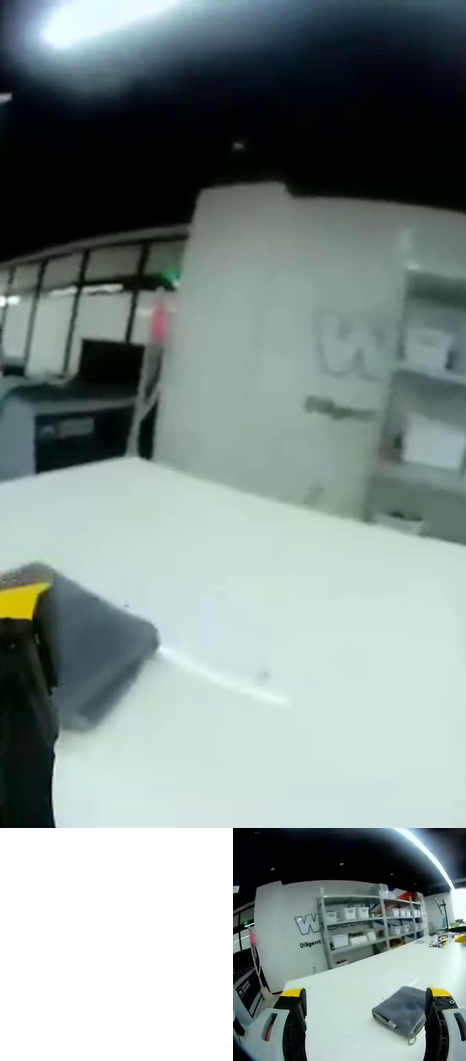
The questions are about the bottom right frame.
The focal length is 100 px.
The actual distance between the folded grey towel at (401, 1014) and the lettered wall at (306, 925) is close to 8.3 ft.
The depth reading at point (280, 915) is 6.5 ft.
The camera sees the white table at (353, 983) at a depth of 1.9 ft.
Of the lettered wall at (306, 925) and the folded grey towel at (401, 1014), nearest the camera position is the folded grey towel.
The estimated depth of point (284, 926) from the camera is 6.7 ft.
